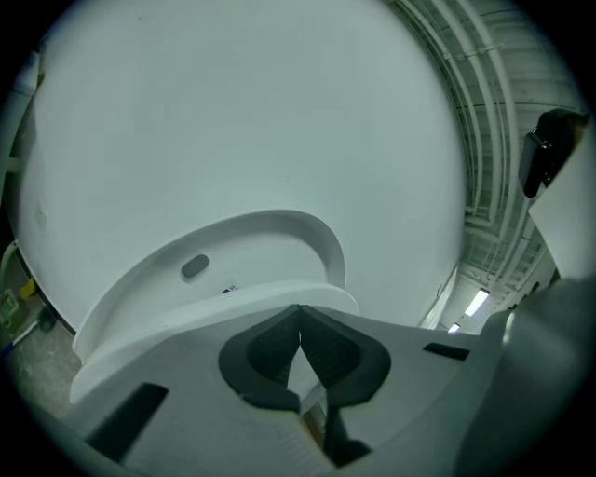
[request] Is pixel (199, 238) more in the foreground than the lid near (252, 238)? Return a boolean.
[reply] true
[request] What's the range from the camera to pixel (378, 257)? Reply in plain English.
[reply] The estimated depth of pixel (378, 257) from the camera is 41.6 centimeters.
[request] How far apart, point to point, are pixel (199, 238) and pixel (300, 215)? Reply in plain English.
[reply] As the crow flies, pixel (199, 238) to pixel (300, 215) is 14.4 centimeters.
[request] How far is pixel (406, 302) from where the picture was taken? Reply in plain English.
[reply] Pixel (406, 302) has a depth from the camera of 67.2 centimeters.
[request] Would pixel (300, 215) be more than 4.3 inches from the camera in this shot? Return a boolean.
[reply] true
